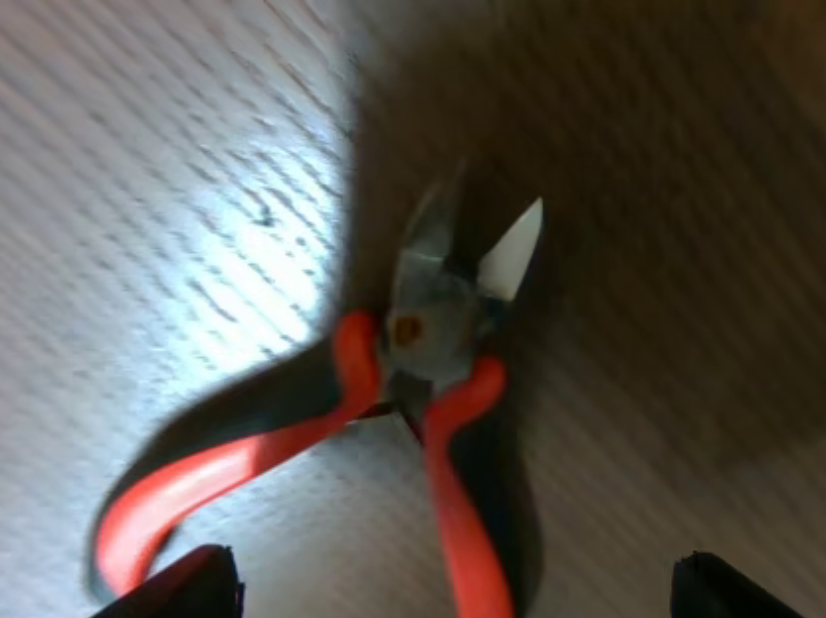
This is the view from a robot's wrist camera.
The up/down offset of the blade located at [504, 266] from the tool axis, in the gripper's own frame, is 4.5 cm up.
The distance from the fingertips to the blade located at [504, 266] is 4.7 cm.
